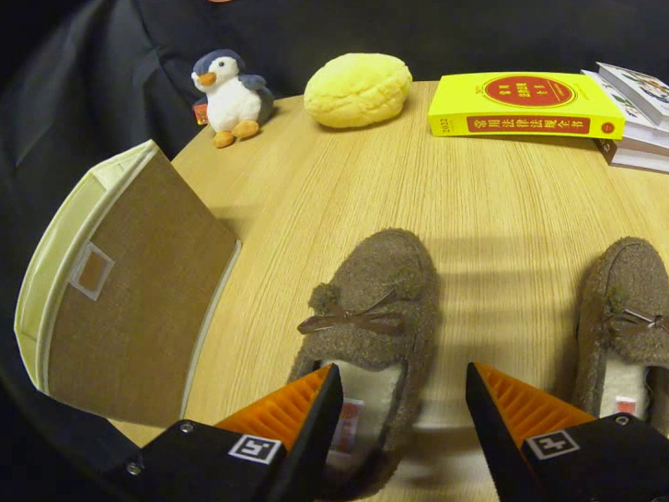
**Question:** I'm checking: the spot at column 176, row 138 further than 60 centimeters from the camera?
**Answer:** Yes

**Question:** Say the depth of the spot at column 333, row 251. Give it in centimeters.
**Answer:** It's roughly 30.6 centimeters from the lens.

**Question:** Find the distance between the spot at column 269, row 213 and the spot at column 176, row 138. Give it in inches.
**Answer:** They're about 32.0 inches apart.

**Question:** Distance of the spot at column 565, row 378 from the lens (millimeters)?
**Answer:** That's 155 millimeters.

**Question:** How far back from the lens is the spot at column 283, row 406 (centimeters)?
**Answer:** 10.5 centimeters from the camera.

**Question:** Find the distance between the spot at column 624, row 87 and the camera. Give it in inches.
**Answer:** 9.3 inches, roughly.

